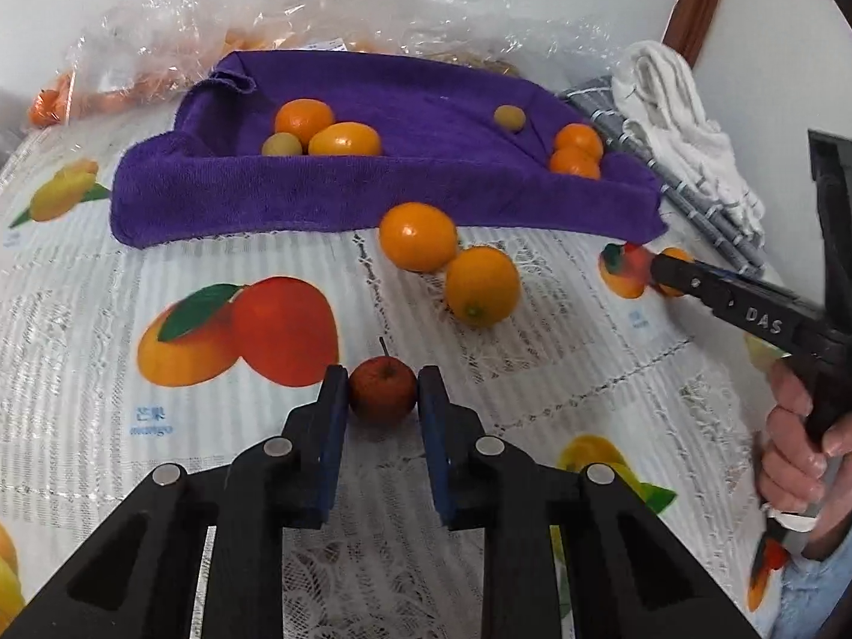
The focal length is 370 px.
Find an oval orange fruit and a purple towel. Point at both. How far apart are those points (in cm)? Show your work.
Oval orange fruit: at (415, 233), depth ≈ 15.8 cm
Purple towel: at (202, 179), depth ≈ 14.9 cm
Gap across the image ≈ 9.9 cm
Depth gap = 15.8 - 14.9 = 0.9 cm
Total distance = sqrt(gap across the image^2 + depth gap^2) = sqrt(9.9^2 + 0.9^2) = 9.9 cm
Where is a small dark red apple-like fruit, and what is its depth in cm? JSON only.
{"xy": [382, 382], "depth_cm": 11.1}
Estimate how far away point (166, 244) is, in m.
0.161
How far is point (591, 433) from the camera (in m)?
0.130
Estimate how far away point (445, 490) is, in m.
0.068
